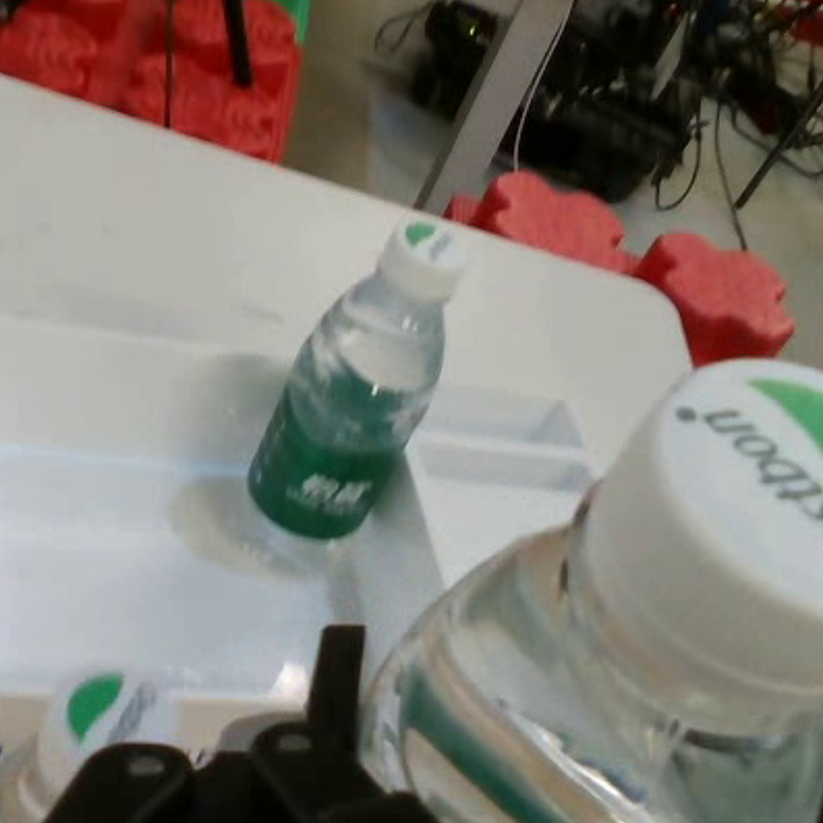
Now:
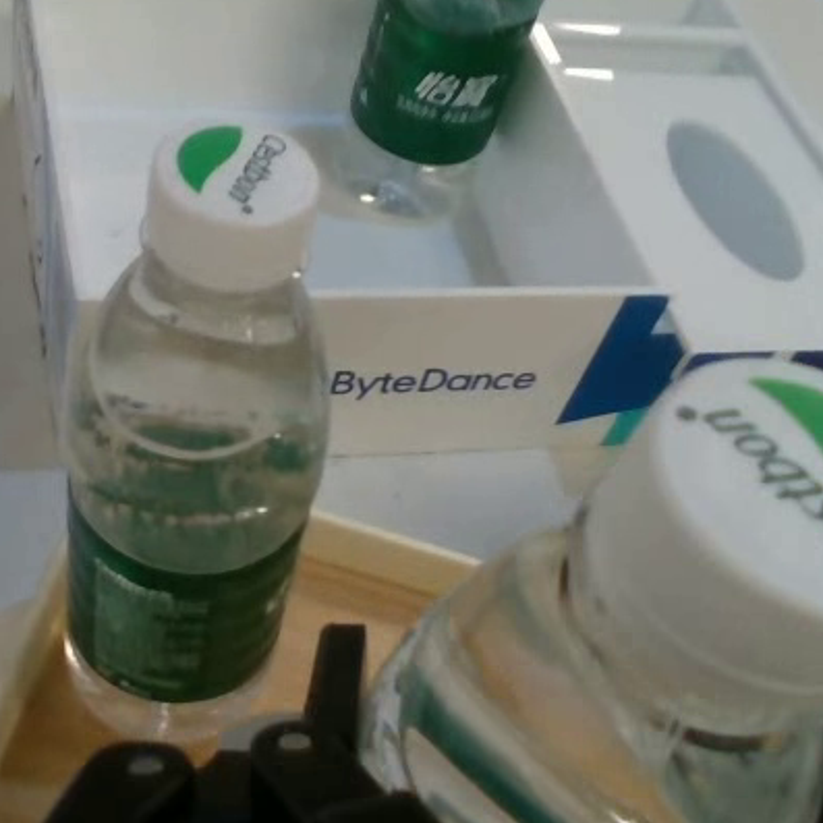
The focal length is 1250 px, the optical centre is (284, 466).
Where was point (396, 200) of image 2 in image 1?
[280, 557]
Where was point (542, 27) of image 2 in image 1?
[413, 443]
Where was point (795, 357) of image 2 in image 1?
hidden
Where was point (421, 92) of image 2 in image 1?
[307, 488]
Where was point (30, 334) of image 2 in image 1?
out of view
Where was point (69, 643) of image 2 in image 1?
out of view
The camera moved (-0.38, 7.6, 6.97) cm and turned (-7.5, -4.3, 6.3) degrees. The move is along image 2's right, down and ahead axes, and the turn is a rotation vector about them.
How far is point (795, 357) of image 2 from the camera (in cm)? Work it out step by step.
Same point in image 1: hidden, so can't triangulate
Depth by eye ≈ 41.8 cm
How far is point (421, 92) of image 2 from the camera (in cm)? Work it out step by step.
Same point in image 1: (307, 488)
Lens distortion: small
Without the rotation = (307, 488) rotated by (7.5, 4.3, -6.3) degrees = (395, 316)
Disparity in y = 316 - 92 = 224 px
Pixels from centre = 316 - 466 = -150 px
Depth = (focal length · move down - pixels from centre · move ahead) / disparity = (1250 · 7.6 - (-150) · 6.97) / 224 = (9500 - (-1045.5)) / 224 = 10545.5 / 224 = 47.1 cm
